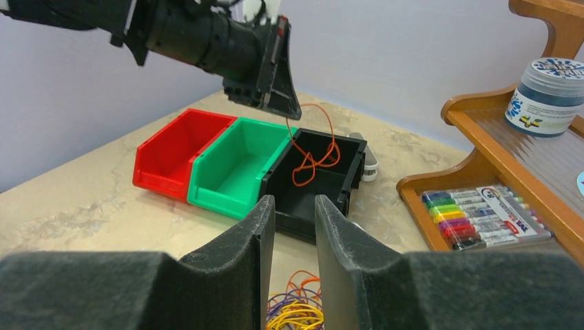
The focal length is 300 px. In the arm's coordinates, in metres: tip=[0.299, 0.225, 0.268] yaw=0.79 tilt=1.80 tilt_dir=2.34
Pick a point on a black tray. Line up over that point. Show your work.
Black tray: pixel (331, 187)
Going straight down, the gripper lands: below the image
Error right in the image ≈ 0.044 m
Error up in the image ≈ 0.276 m
Image right, in the arm's axes = (cos(yaw), sin(yaw)) = (cos(0.79), sin(0.79)) = (0.704, 0.710)
Image up, in the arm's axes = (-sin(yaw), cos(yaw)) = (-0.710, 0.704)
Move = error right × image right + error up × image up = 0.044 × (0.704, 0.710) + 0.276 × (-0.710, 0.704) = (-0.165, 0.226) m
Goal = tip + move = (0.299, 0.225) + (-0.165, 0.226) = (0.134, 0.451) m
Distance to move = √((-0.165)² + 0.226²) = 0.280 m
Lined up before moving (within 0.02 m)? 0.280 ≥ 0.02, so no
